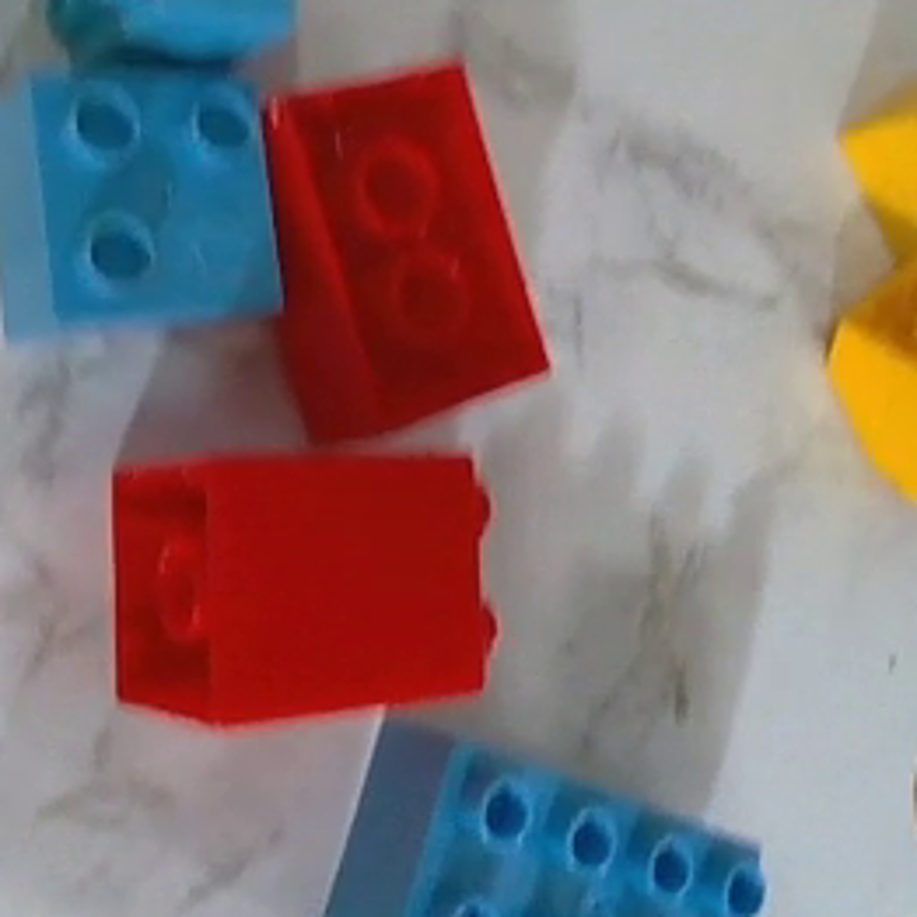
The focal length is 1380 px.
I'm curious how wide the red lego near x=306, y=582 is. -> 3.0 cm
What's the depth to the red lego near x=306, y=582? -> 16.4 cm
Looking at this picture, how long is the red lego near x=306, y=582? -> 4.8 cm
